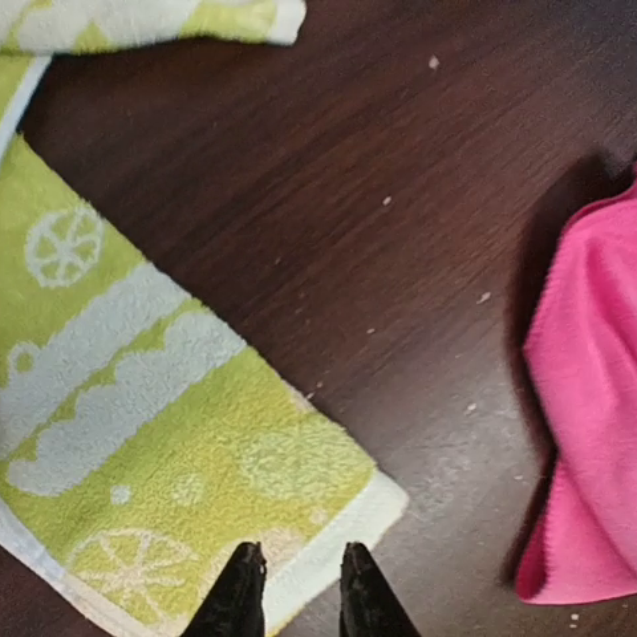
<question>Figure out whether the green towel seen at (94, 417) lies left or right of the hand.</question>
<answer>Left, I think.</answer>
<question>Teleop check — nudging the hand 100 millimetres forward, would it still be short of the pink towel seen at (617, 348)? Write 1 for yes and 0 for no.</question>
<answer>0</answer>
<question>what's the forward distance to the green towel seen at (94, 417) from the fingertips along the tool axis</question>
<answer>Around 55 millimetres to go.</answer>
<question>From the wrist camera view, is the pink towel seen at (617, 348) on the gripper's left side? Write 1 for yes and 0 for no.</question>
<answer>0</answer>
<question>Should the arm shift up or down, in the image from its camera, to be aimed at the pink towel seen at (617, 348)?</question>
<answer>Direction: up.</answer>
